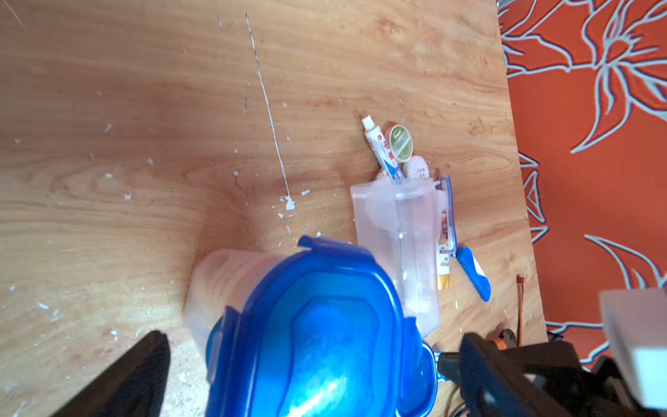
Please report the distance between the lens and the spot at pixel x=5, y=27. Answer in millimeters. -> 155 millimeters
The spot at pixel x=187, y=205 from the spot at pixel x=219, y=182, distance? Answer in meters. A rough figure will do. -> 0.03 meters
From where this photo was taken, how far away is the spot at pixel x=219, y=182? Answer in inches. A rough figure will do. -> 9 inches
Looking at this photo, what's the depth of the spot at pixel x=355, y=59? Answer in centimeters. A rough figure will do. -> 33 centimeters
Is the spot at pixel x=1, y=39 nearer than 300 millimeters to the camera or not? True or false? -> true
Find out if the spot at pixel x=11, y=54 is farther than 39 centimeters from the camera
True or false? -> false
